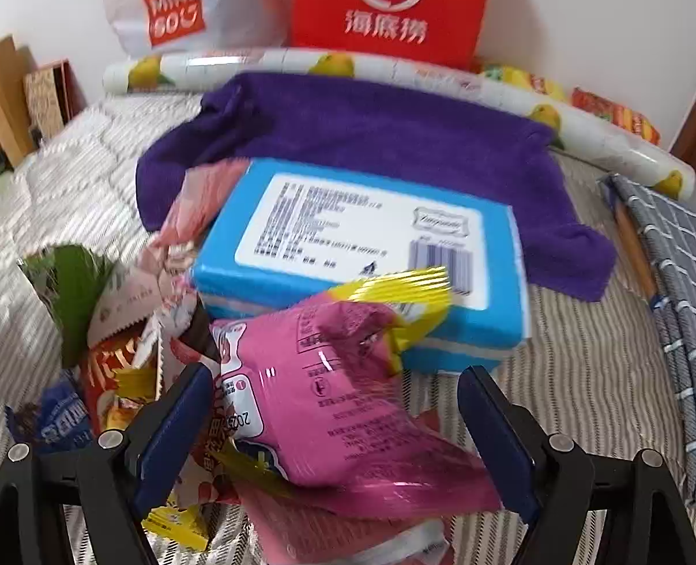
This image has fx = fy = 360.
- How far does the spot at (322, 64) lie from the point of view of this shot?
- Maybe 33.4 cm.
- How far off is the spot at (580, 79) from whoever took this picture?
- 41.2 cm, roughly.
- Does the spot at (339, 504) appear deeper in the image than the spot at (367, 57)? (yes/no)
- No.
- Pick the nearer of the spot at (67, 339) and the spot at (375, 149).
- I'd say the spot at (67, 339).
- Give me the direct distance from the spot at (339, 504) to the spot at (367, 57).
- It comes to 39.3 cm.
